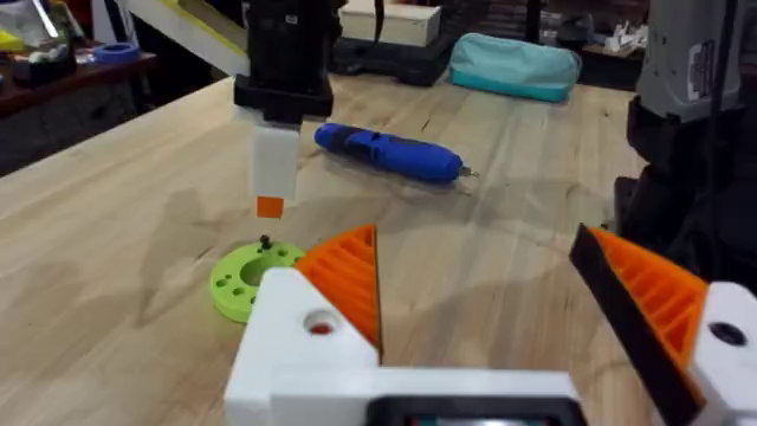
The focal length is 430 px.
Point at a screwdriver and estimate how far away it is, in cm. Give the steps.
Position in the image: (390, 150)
Opposite edges: (314, 138), (471, 171)
Size in the image = √((471 − 314)² + (171 − 138)²) = 160 px
Physical size ≈ 21.6 cm
Distance = focal length × physical size / size in the image = 430 × 21.6 / 160 = 58.0 cm
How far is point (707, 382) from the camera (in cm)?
9.6
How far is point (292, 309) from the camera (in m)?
0.11
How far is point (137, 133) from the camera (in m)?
0.64
